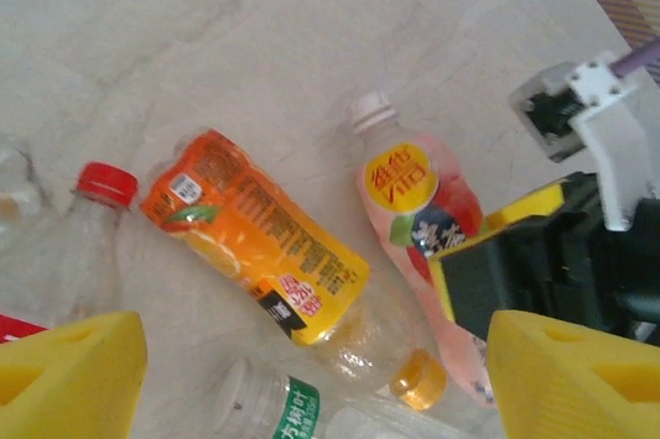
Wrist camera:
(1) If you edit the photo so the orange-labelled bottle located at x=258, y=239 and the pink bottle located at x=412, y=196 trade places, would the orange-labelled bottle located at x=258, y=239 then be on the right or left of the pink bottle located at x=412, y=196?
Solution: right
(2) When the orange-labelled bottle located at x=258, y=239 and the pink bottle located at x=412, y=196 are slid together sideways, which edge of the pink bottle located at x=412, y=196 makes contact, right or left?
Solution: left
